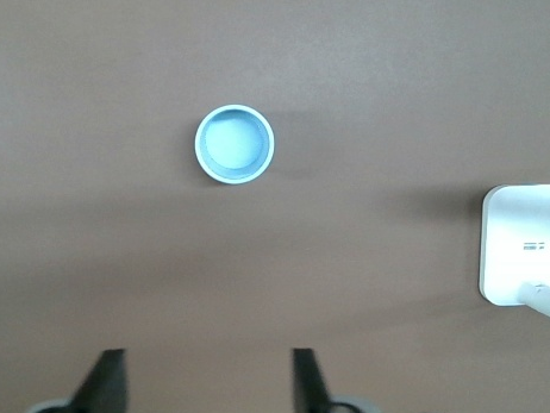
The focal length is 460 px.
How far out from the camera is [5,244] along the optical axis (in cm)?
61.9

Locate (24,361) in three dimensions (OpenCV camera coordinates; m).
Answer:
(-0.371, 0.230, 0.653)

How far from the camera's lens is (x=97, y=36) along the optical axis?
1.884 feet

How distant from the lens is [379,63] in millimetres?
602

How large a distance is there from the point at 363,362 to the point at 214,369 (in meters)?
0.217

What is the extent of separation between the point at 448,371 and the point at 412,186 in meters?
0.282

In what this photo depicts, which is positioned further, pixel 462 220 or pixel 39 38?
pixel 462 220

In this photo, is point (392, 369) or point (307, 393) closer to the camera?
point (307, 393)

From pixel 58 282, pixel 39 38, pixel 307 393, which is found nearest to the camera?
pixel 307 393

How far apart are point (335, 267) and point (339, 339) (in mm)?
110

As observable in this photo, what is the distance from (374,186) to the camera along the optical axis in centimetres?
63.3

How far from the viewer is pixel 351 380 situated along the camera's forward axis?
0.685m

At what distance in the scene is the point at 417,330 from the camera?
26.61 inches

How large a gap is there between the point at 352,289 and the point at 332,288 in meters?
0.029

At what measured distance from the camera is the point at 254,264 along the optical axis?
64.4 centimetres

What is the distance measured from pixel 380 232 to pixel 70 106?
451 mm

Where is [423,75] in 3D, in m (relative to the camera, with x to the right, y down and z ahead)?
(0.191, -0.170, 0.609)

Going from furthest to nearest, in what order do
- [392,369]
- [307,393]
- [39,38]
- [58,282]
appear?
[392,369] > [58,282] > [39,38] > [307,393]

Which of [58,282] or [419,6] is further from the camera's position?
[58,282]

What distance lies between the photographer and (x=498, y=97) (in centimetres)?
62.0

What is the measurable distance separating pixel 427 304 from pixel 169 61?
48.7cm

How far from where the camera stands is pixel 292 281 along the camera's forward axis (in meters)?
0.652

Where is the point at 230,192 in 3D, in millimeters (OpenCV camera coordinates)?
(-61, -19, 623)
